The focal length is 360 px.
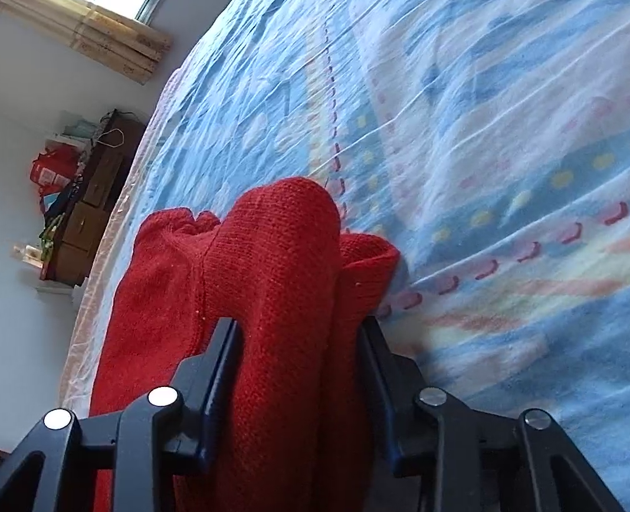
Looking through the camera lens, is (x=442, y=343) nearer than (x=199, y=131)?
Yes

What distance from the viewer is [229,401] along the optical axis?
85 millimetres

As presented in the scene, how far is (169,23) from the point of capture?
1.663 metres

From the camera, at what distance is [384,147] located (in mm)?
140

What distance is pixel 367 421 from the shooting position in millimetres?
93

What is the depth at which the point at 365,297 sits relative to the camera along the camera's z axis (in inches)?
4.30

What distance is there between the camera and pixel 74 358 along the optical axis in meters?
0.614

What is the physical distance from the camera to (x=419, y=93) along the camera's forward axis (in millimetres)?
133

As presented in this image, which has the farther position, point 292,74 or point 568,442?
point 292,74

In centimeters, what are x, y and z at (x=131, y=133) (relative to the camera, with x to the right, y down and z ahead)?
(-124.3, -82.4, 213.8)

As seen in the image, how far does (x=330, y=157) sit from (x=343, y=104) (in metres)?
0.032

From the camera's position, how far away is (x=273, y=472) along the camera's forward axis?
0.076 m

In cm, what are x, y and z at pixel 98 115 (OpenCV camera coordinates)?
(-155.9, -100.1, 213.9)

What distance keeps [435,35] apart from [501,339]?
0.426 ft

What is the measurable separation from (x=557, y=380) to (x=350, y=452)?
57 mm

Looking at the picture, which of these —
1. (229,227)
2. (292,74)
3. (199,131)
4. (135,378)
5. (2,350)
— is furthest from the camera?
(2,350)

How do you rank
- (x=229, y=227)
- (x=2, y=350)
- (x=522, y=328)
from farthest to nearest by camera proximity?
(x=2, y=350), (x=229, y=227), (x=522, y=328)

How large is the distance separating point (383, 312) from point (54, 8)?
7.873ft

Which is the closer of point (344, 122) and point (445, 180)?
point (445, 180)

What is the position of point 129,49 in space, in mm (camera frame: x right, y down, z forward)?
(-1084, -1211, 1674)

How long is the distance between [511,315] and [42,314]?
97.34 inches

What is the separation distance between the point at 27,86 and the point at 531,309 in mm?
3027

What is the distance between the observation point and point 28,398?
1.511 m
